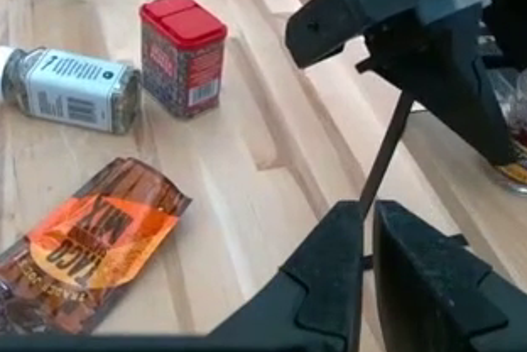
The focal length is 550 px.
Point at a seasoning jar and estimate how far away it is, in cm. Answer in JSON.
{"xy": [66, 87], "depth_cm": 41.2}
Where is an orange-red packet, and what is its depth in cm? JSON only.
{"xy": [66, 271], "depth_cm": 34.2}
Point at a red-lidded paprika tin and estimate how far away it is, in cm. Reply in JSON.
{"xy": [186, 29], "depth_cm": 42.4}
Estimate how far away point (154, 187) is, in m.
0.378
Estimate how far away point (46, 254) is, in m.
0.348
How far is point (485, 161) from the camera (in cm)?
28.1
